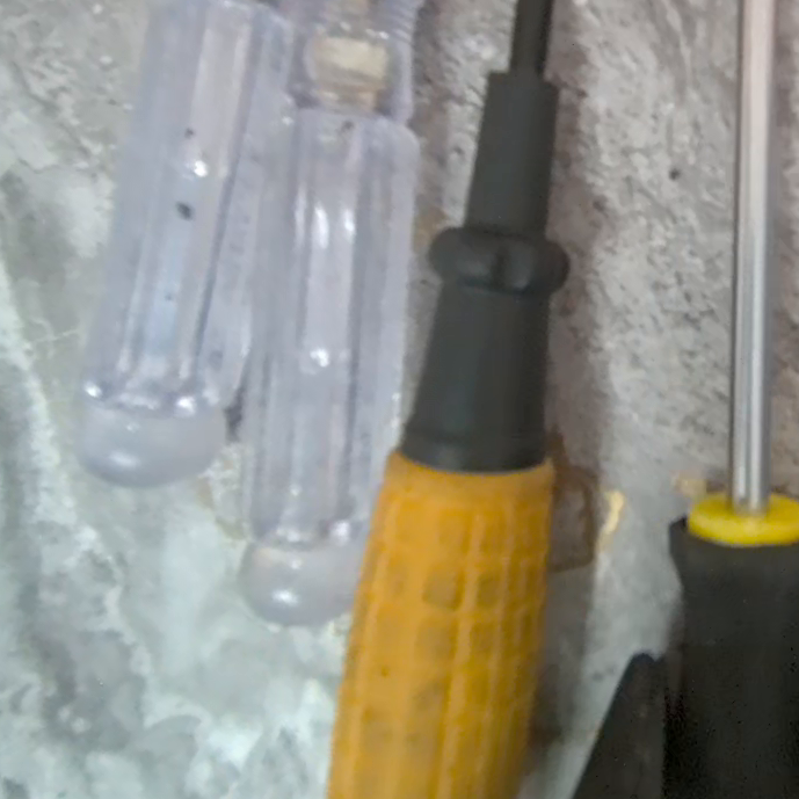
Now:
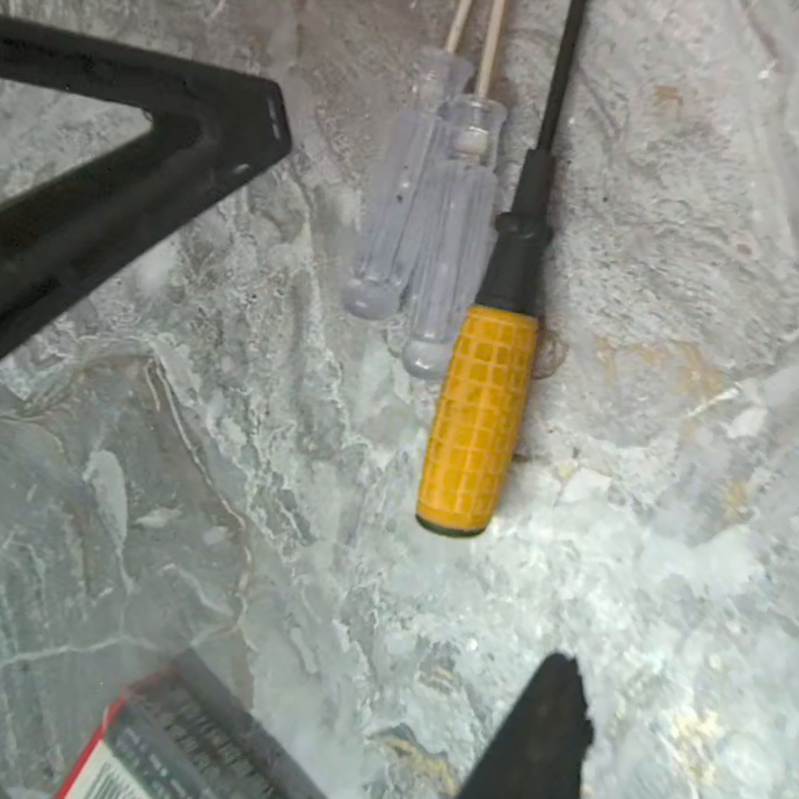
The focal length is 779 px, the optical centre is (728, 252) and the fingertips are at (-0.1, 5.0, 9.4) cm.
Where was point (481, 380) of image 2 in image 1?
[446, 656]
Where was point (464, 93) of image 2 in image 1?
out of view
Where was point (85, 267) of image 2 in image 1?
out of view
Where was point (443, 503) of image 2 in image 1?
out of view
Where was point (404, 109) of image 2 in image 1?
out of view
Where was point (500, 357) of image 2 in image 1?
[483, 593]
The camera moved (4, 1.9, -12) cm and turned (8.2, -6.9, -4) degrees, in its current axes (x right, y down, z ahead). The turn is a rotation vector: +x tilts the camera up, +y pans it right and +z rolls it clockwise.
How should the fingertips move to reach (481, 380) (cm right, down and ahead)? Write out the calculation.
In image 1: (446, 656)
Lens distortion: small
With the camera's turn undone = (446, 656) rotated by (-8.2, 6.9, 4) degrees = (496, 771)
Shift in y = 771 - 380 = 391 px
Pixels from centre = 771 - 252 = 519 px
Depth = (focal length * move down - pixels from centre * move ahead) / shift = (779 * 1.9 - 519 * (-12)) / 391 = (1480.1 - (-6228)) / 391 = 7708.1 / 391 = 19.7 cm
Right of the camera ≈ -6.2 cm
Down from the camera ≈ 3.0 cm
Offset = (right, down, depth) - fingertips = (-6.2, 3.0, 19.7) - (-0.1, 5.0, 9.4) = (-6.1, -2.0, 10.3) cm
Between the fingers? no
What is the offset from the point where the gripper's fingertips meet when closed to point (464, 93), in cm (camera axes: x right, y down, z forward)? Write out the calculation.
In image 1: out of view, so can't triangulate
Depth by eye ≈ 22.7 cm
Right of the camera ≈ -7.7 cm
Down from the camera ≈ -4.4 cm
Offset = (right, down, depth) - fingertips = (-7.7, -4.4, 22.7) - (-0.1, 5.0, 9.4) = (-7.6, -9.4, 13.3) cm
Between the fingers? no
